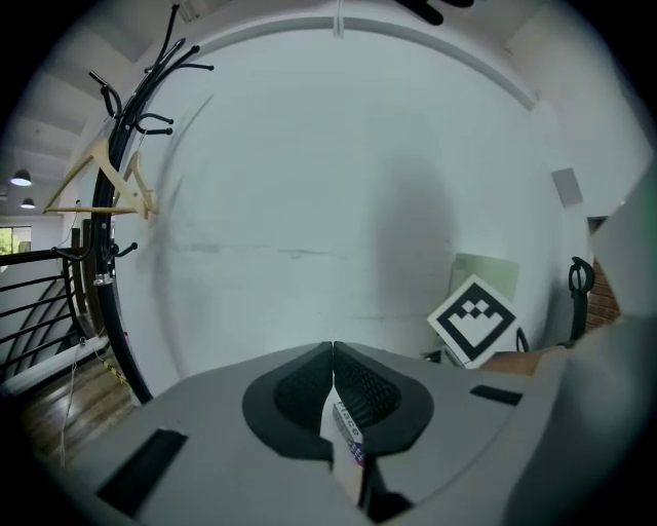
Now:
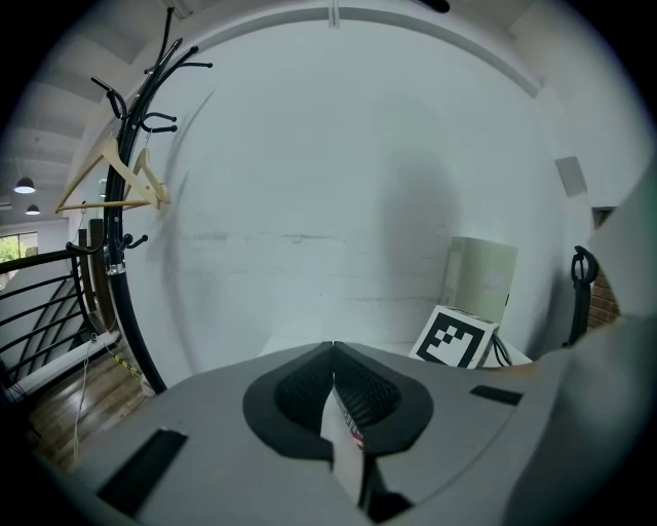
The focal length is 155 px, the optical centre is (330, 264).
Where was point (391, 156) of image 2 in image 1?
[394, 169]
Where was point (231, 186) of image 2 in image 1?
[226, 195]
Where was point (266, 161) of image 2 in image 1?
[264, 170]
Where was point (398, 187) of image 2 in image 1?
[401, 201]
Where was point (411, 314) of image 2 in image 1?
[412, 332]
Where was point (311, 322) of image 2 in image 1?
[308, 340]
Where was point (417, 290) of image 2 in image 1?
[419, 307]
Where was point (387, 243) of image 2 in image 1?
[389, 260]
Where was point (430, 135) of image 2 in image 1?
[434, 147]
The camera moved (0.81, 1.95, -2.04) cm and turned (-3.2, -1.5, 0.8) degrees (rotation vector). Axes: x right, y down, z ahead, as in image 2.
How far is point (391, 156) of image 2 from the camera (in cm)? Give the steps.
In image 1: (394, 169)
Lens distortion: too large to triangulate
Depth by eye ~ 33.8 cm
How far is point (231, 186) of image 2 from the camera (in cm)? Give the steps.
In image 1: (226, 195)
Lens distortion: too large to triangulate
Depth by eye ~ 36.9 cm
